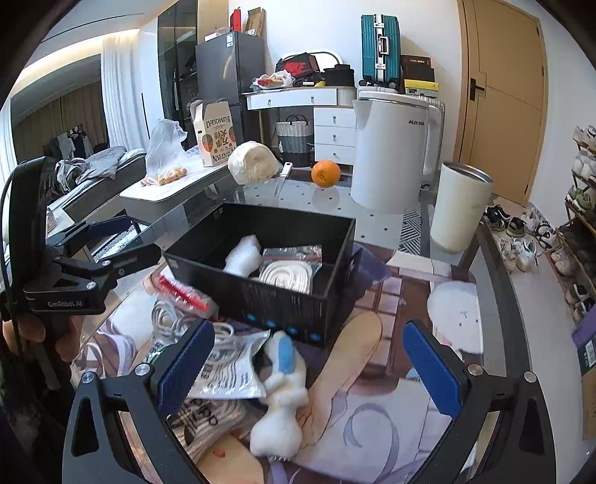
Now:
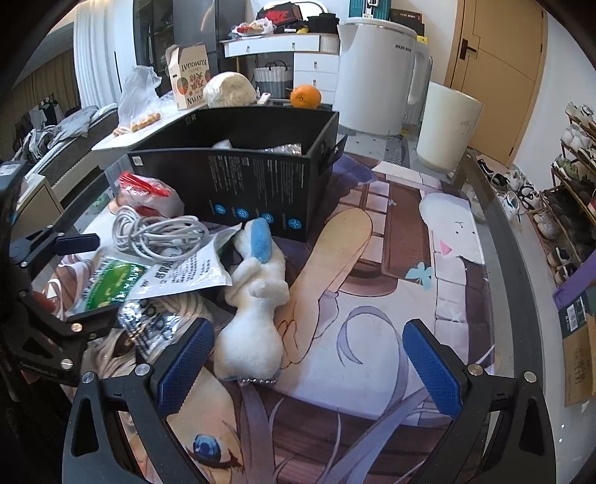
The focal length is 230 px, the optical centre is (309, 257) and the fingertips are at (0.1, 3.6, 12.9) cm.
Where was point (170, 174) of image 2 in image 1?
[204, 282]
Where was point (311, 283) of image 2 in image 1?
[326, 386]
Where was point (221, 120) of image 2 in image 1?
[248, 217]
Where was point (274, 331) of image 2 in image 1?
[295, 423]
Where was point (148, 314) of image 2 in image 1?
[196, 404]
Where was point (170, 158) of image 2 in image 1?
[205, 271]
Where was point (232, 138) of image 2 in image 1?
[259, 233]
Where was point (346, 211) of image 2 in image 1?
[360, 316]
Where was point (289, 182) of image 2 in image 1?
[310, 311]
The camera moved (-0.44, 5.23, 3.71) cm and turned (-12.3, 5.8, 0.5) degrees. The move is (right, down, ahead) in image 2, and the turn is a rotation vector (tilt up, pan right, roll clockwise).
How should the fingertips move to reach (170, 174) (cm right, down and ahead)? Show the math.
Match in image 1: (204, 282)
Lens distortion: too large to triangulate
Depth: about 15.7 cm
Right of the camera: about -11.7 cm
Down from the camera: about -7.0 cm
Offset = (right, down, depth) - fingertips = (-11.7, -7.0, 15.7) - (0.1, 3.6, 12.9) = (-11.8, -10.6, 2.8) cm
Would the fingertips close on that exact spot? no
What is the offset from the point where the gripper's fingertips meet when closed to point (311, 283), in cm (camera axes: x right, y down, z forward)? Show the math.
Match in image 1: (326, 386)
Lens distortion: too large to triangulate
Depth: about 15.9 cm
Right of the camera = (x - centre x) * depth / focal length = (311 - 309) * 15.9 / 230 = 0.1 cm
Down from the camera = (y - centre y) * depth / focal length = (283 - 257) * 15.9 / 230 = 1.8 cm
Offset = (right, down, depth) - fingertips = (0.1, 1.8, 15.9) - (0.1, 3.6, 12.9) = (0.0, -1.8, 3.0) cm
Would the fingertips close on that exact spot? no
